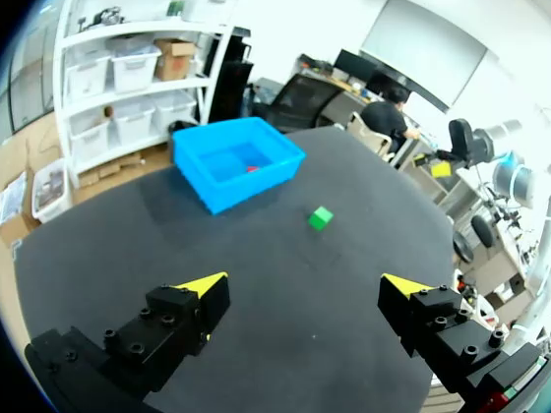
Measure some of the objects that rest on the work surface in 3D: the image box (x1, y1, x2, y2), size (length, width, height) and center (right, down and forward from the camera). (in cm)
1. green cube: [308, 206, 334, 231]; [3.1, 2.9, 2.8]; [8.5, 2.6, 39.4] cm

